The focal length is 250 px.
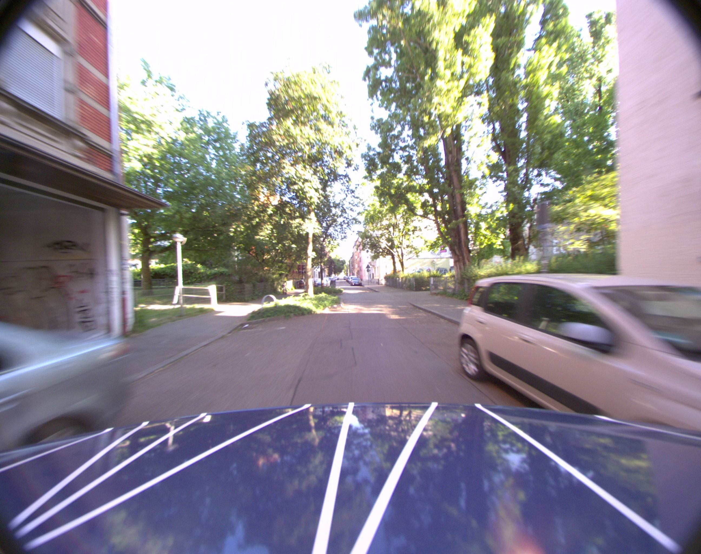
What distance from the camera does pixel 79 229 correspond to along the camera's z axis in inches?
241

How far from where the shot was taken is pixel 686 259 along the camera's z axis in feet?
14.0

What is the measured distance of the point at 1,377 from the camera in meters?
1.56

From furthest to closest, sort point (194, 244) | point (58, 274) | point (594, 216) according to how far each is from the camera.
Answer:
point (194, 244)
point (594, 216)
point (58, 274)

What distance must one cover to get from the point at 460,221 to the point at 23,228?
15.2 metres

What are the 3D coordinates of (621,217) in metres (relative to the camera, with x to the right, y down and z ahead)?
(5.74, -1.32, 5.24)

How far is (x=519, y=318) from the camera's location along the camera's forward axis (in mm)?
2665

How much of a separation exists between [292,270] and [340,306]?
85.4 ft

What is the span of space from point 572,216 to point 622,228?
5.30 metres

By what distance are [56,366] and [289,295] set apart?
20063 mm

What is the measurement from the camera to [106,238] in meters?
6.28

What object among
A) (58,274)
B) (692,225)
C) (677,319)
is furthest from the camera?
(58,274)

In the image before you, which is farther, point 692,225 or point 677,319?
point 692,225

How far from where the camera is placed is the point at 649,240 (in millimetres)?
4773

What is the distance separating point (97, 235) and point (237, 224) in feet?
20.6

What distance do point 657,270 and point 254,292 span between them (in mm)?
17605

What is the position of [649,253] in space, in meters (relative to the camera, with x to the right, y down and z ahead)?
(5.78, -0.51, 4.79)

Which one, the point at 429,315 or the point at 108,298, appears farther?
the point at 429,315

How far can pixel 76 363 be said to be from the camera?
206 cm

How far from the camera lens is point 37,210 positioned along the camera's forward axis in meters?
6.05

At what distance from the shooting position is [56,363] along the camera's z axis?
6.59 feet

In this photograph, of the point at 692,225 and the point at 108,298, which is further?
the point at 108,298

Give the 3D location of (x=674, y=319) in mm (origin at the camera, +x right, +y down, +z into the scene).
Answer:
(2469, 300, 1887)
